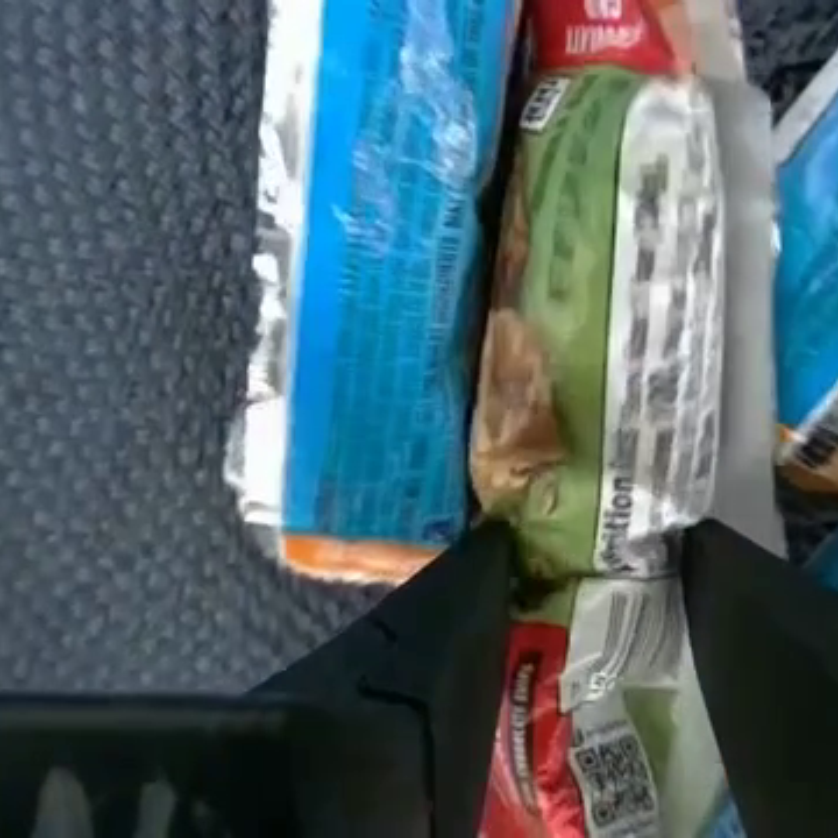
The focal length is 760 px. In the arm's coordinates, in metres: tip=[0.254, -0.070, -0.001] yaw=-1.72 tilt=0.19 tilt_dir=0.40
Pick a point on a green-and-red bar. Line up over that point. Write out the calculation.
Green-and-red bar: at (587, 611)
Spot straight below the gripper: (603, 558)
Error right in the image ≈ -0.002 m
Error up in the image ≈ -0.002 m
Image right, in the arm's axes = (cos(yaw), sin(yaw)) = (cos(-1.72), sin(-1.72)) = (-0.149, -0.989)
Image up, in the arm's axes = (-sin(yaw), cos(yaw)) = (0.989, -0.149)
Move = error right * image right + error up * image up = -0.002 * (-0.149, -0.989) + (-0.002) * (0.989, -0.149) = (-0.002, 0.002) m
Target = tip + move = (0.254, -0.070) + (-0.002, 0.002) = (0.252, -0.068) m
Length of the move = sqrt((-0.002)^2 + 0.002^2) = 0.003 m
Already lined up (within 0.02 m)? 0.003 < 0.02, so yes
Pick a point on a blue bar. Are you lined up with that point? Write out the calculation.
Blue bar: at (366, 257)
Spot straight below the gripper: (603, 558)
Error right in the image ≈ -0.031 m
Error up in the image ≈ 0.042 m
Image right, in the arm's axes = (cos(yaw), sin(yaw)) = (cos(-1.72), sin(-1.72)) = (-0.149, -0.989)
Image up, in the arm's axes = (-sin(yaw), cos(yaw)) = (0.989, -0.149)
Move = error right * image right + error up * image up = -0.031 * (-0.149, -0.989) + 0.042 * (0.989, -0.149) = (0.046, 0.024) m
Target = tip + move = (0.254, -0.070) + (0.046, 0.024) = (0.300, -0.046) m
Length of the move = sqrt(0.046^2 + 0.024^2) = 0.052 m
Lined up (within 0.02 m)? 0.052 >= 0.02, so no
